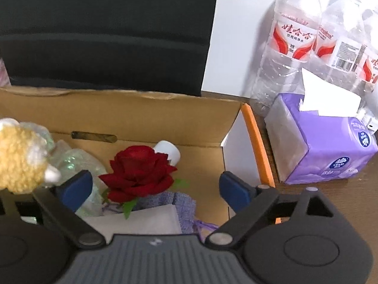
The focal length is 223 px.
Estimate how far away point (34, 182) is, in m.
0.14
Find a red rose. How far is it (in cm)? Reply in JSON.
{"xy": [141, 171], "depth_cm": 15.9}
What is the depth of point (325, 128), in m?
0.19
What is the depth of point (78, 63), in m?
0.22
